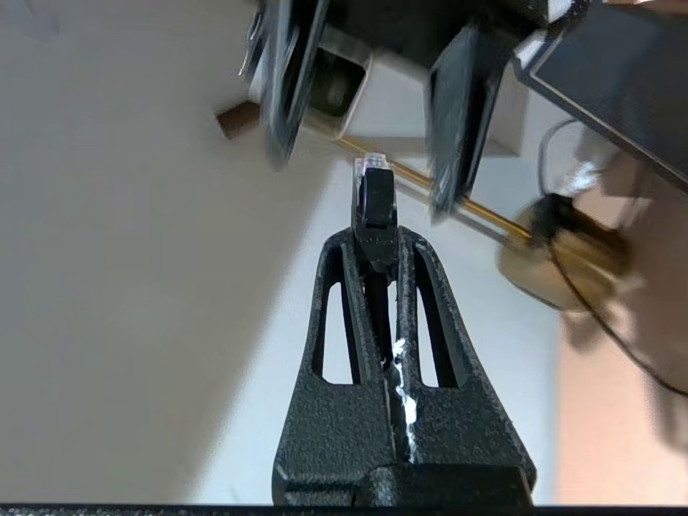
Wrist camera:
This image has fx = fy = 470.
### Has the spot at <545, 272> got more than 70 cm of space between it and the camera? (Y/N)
N

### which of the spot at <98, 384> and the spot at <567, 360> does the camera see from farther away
the spot at <567, 360>

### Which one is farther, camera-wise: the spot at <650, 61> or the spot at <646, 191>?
the spot at <646, 191>

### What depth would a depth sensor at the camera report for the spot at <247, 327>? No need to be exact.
48 cm

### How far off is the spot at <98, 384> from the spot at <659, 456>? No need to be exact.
50 cm

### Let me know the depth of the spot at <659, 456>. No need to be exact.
42 cm

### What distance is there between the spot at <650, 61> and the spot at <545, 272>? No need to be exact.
25 cm

